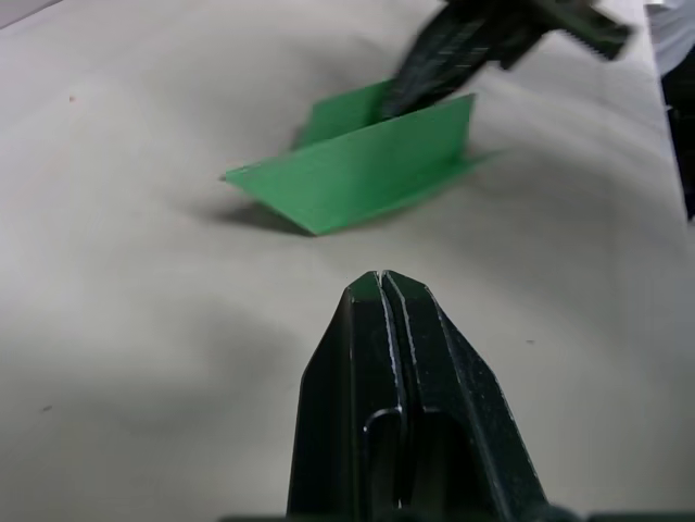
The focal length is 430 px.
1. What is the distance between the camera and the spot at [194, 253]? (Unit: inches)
6.5 in
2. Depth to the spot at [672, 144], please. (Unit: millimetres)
306 mm
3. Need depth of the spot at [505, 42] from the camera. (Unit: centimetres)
20.1 cm
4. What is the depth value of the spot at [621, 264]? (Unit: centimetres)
21.7 cm
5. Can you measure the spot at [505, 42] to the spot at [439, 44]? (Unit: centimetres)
3.1 cm
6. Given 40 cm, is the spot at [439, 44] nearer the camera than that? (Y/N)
Y
